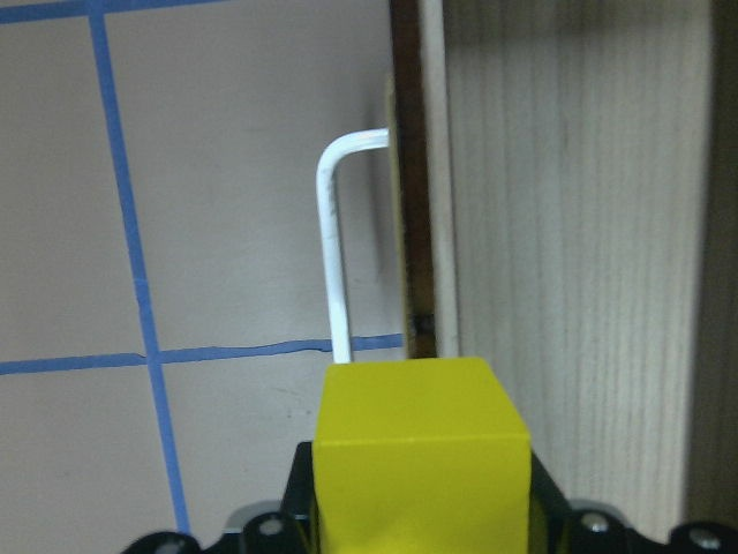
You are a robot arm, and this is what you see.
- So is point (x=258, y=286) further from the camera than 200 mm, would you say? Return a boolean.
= True
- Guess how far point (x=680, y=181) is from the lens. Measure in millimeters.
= 243
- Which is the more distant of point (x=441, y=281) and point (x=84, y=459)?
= point (x=84, y=459)
